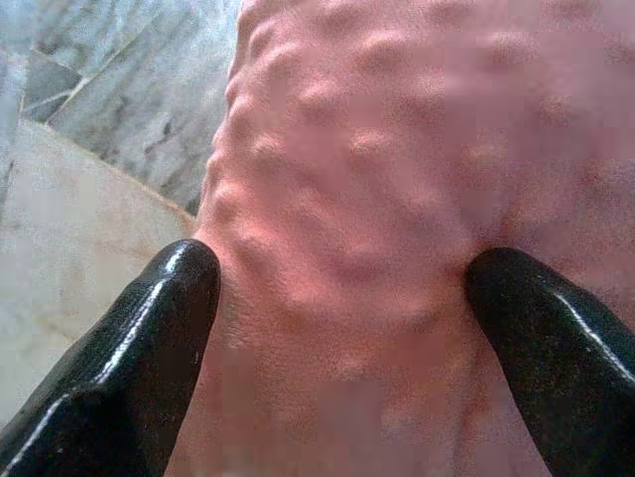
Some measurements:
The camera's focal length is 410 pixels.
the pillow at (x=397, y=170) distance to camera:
4 in
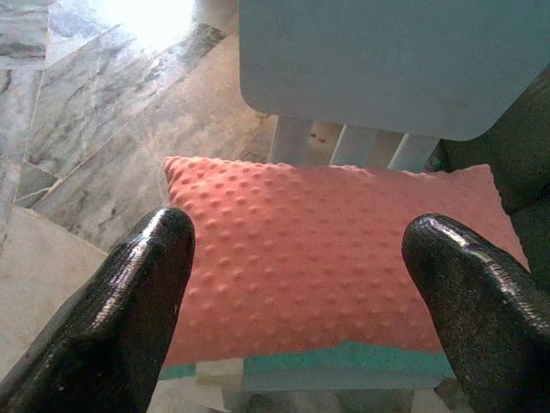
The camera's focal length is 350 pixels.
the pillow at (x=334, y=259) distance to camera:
14 in
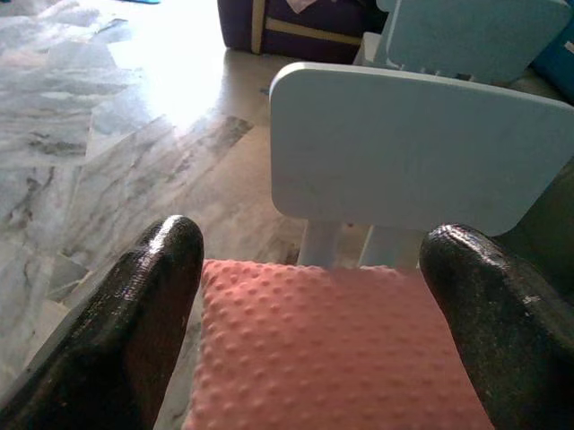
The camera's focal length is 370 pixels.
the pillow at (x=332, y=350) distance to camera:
15 in
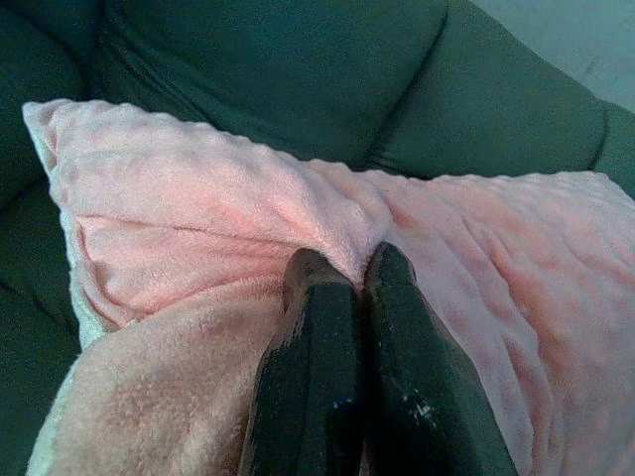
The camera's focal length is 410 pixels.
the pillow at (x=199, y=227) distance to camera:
4 in
